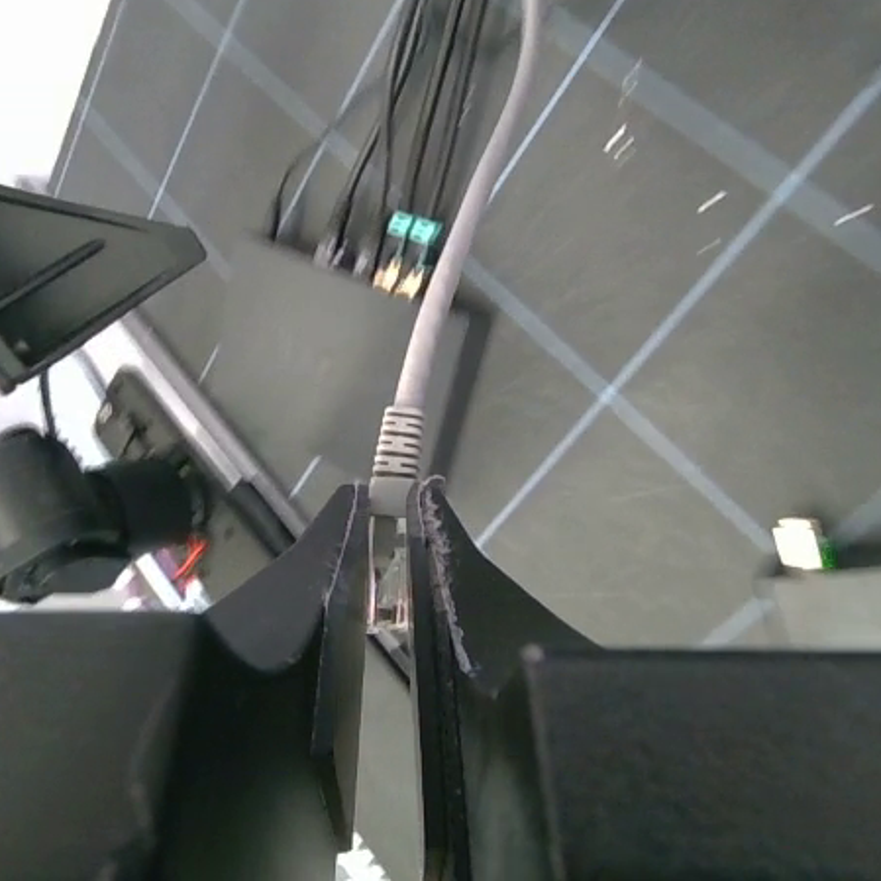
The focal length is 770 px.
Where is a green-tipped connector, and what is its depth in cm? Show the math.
Pixel: (801, 546)
Edges: (804, 518), (804, 570)
Apparent size = 570 − 518 = 52 px
Real size ≈ 1.9 cm
Depth = focal length × real size / apparent size = 770 × 1.9 / 52 = 28.1 cm
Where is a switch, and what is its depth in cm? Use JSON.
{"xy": [303, 342], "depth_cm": 44.2}
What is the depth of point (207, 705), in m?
0.041
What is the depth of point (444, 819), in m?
0.067
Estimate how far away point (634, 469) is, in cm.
33.7
